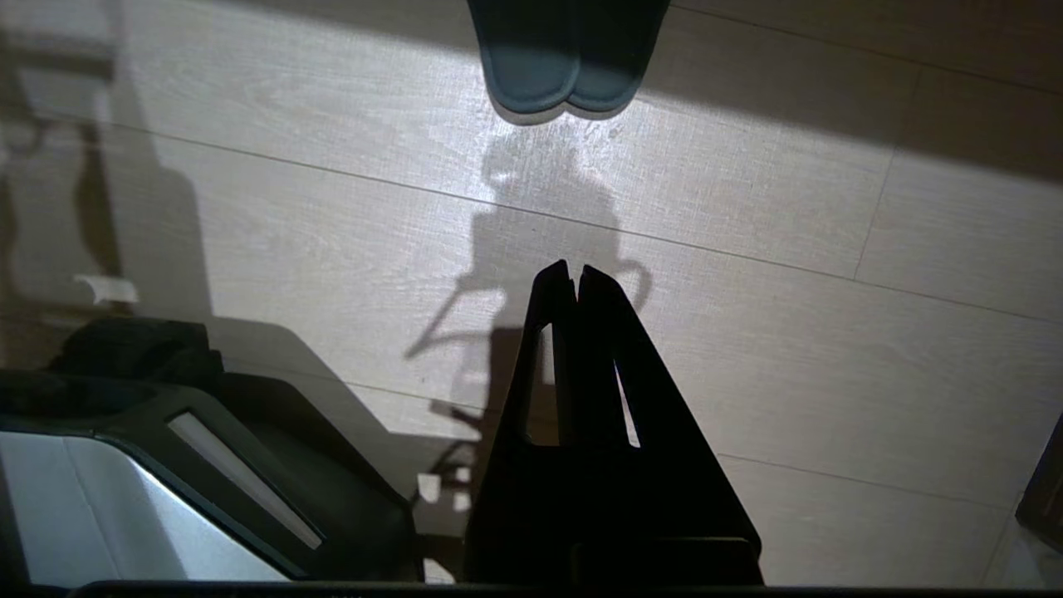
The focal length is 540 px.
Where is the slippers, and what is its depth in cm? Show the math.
Pixel: (567, 53)
Edges: (481, 62), (649, 62)
Apparent span = 649 - 481 = 168 px
Actual span ≈ 13.9 cm
Distance = focal length · actual span / apparent span = 540 · 13.9 / 168 = 44.7 cm
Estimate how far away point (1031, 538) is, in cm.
56.1
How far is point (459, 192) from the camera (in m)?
0.48
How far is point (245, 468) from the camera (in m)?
0.32
